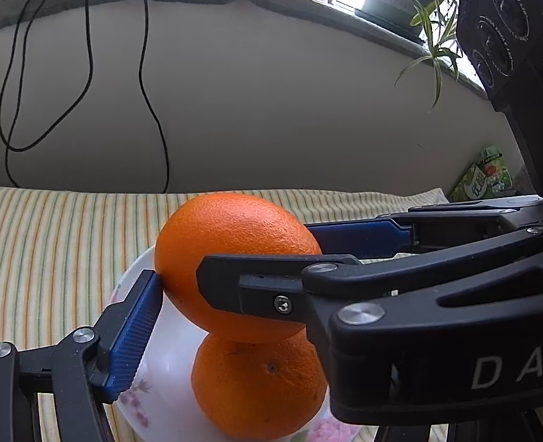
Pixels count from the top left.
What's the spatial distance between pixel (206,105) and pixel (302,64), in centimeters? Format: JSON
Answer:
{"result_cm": 13.9}
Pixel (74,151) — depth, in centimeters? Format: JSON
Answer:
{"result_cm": 33.5}
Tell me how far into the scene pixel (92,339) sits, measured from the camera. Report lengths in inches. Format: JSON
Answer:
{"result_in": 2.7}
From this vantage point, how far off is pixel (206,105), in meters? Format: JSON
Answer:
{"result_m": 0.366}
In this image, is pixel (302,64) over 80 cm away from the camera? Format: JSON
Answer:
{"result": false}
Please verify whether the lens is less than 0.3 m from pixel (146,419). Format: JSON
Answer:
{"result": true}
